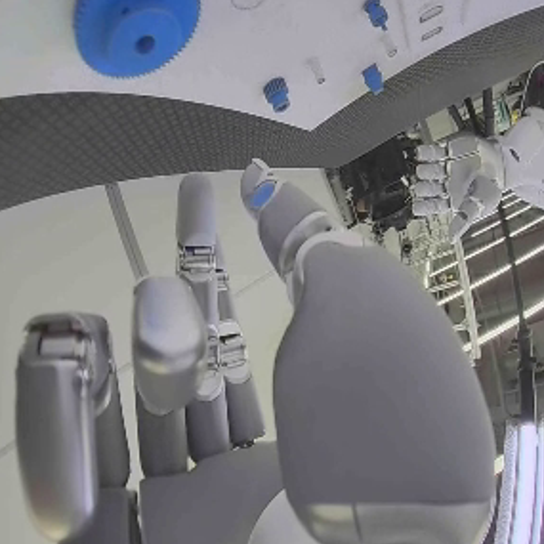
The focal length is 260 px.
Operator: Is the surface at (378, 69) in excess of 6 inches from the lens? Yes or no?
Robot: yes
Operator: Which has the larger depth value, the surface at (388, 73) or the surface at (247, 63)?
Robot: The surface at (388, 73), it's more distant.
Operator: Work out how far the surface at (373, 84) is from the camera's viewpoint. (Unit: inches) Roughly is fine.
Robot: The depth is 10 inches.
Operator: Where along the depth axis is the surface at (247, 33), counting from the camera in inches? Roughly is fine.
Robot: Roughly 6 inches.
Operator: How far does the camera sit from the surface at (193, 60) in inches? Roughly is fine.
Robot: I'd estimate 6 inches.
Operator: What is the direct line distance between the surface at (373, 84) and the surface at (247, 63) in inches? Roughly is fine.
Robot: About 6 inches apart.
